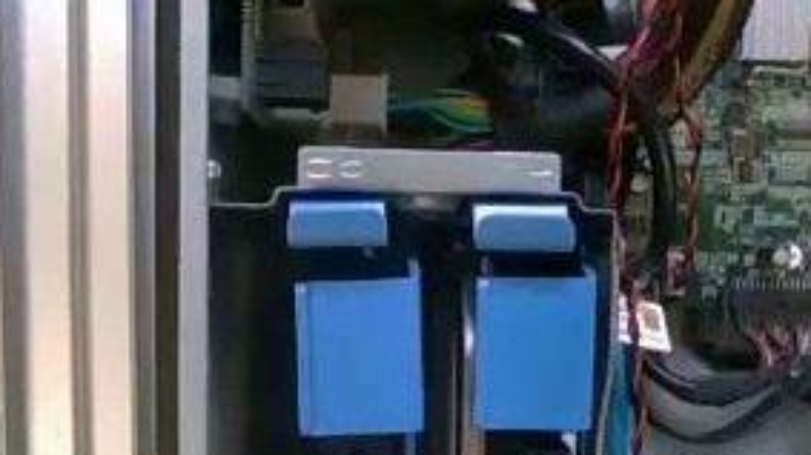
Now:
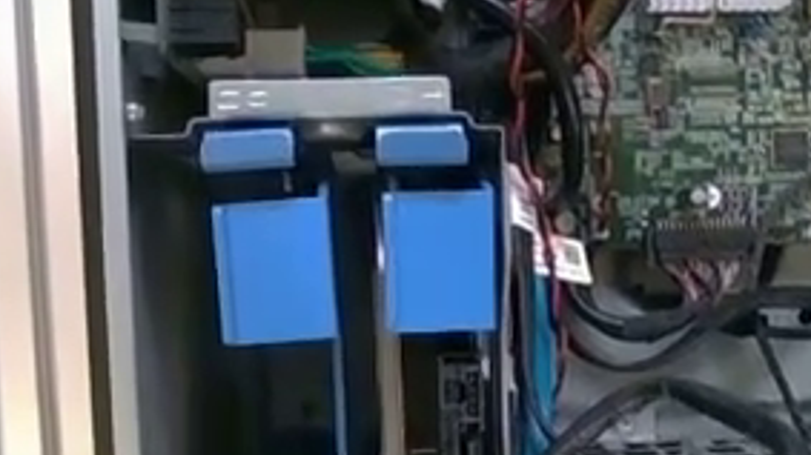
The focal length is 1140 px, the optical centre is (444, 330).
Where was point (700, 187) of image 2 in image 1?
[782, 246]
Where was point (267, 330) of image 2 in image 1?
[348, 421]
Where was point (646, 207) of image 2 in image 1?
[723, 264]
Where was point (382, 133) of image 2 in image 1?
[482, 212]
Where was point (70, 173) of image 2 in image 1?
[118, 197]
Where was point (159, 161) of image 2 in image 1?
[238, 230]
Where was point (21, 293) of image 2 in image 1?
[61, 321]
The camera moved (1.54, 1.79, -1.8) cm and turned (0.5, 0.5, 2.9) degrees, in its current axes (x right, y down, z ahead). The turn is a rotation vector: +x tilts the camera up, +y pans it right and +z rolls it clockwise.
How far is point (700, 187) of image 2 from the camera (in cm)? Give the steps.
Same point in image 1: (782, 246)
Lens distortion: small
With the camera's turn undone = (782, 246) rotated by (-0.5, -0.5, -2.9) degrees = (767, 240)
Disparity in x = 767 - 700 = 67 px
Pixels from centre = 767 - 444 = 323 px
Depth = (focal length · move right - pixels from centre · move ahead) / disparity = (1140 · 1.54 - 323 · (-1.8)) / 67 = (1755.6 - (-581.4)) / 67 = 2337 / 67 = 34.9 cm
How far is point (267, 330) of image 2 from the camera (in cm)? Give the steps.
Same point in image 1: (348, 421)
Lens distortion: small
With the camera's turn undone = (348, 421) rotated by (-0.5, -0.5, -2.9) degrees = (343, 436)
Disparity in y = 436 - 330 = 106 px
Pixels from centre = 436 - 330 = 106 px
Depth = (focal length · move down - pixels from centre · move ahead) / disparity = (1140 · 1.79 - 106 · (-1.8)) / 106 = (2040.6 - (-190.8)) / 106 = 2231.4 / 106 = 21.1 cm
